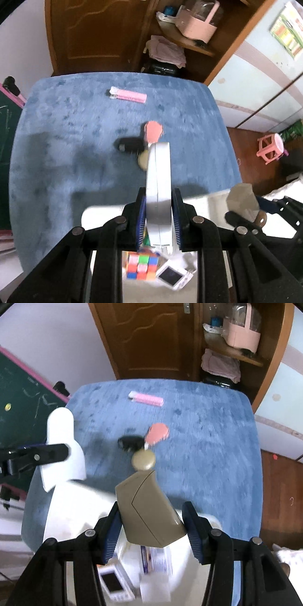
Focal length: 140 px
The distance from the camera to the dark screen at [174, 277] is 215 mm.
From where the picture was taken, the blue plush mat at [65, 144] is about 292 mm away.
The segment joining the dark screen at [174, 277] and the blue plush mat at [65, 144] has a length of 385 mm.
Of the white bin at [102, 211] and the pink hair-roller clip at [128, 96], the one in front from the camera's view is the white bin.
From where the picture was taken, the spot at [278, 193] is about 718 mm away.
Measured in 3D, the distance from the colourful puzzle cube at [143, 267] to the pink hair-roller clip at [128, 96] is 392 mm.
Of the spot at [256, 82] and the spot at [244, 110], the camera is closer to the spot at [256, 82].
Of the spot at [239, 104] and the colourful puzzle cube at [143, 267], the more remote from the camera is the spot at [239, 104].
